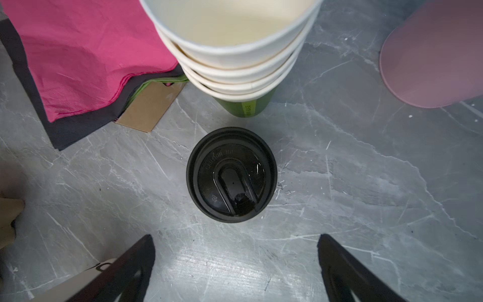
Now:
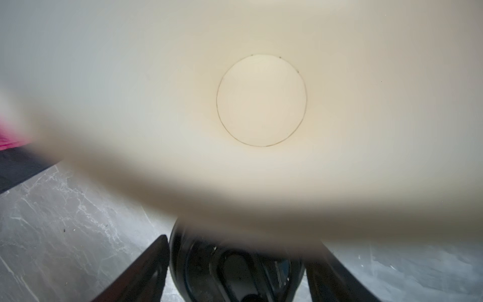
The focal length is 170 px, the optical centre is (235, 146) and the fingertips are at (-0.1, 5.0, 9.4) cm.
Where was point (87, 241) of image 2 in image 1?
[118, 196]
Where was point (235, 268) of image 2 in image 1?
[231, 182]
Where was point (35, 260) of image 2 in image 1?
[78, 213]
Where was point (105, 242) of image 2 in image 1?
[133, 195]
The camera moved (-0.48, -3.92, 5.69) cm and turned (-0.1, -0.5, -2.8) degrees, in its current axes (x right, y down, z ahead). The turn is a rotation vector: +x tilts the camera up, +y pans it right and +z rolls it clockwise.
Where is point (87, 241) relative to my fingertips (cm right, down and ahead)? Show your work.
Same point in image 1: (118, 196)
Lens distortion: small
Corrected for the turn = (118, 196) rotated by (0.1, 0.5, 2.8) degrees = (118, 190)
Parallax in y = 190 − 241 = -51 px
Pixels from centre = 190 − 146 = 44 px
Depth = (focal length × move down − pixels from centre × move ahead) / parallax = (170 × (-3.92) − 44 × 5.69) / (-51) = (-666.4 − 250.36) / (-51) = -916.76 / (-51) = 18.0 cm
Right of the camera ≈ -15.8 cm
Down from the camera ≈ 9.5 cm
From the fingertips = (right, down, depth) − fingertips = (-15.8, 9.5, 18.0) − (-0.1, 5.0, 9.4) = (-15.7, 4.5, 8.6) cm
Between the fingers? no
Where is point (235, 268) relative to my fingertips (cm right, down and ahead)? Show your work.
Same point in image 1: (231, 182)
Lens distortion: small
Corrected for the turn = (231, 182) rotated by (0.1, 0.5, 2.8) degrees = (231, 181)
Parallax in y = 181 − 268 = -87 px
Pixels from centre = 181 − 146 = 35 px
Depth = (focal length × move down − pixels from centre × move ahead) / parallax = (170 × (-3.92) − 35 × 5.69) / (-87) = (-666.4 − 199.15) / (-87) = -865.55 / (-87) = 9.9 cm
Right of the camera ≈ 0.0 cm
Down from the camera ≈ 6.7 cm
From the fingertips = (right, down, depth) − fingertips = (0.0, 6.7, 9.9) − (-0.1, 5.0, 9.4) = (0.1, 1.7, 0.5) cm
Between the fingers? maybe
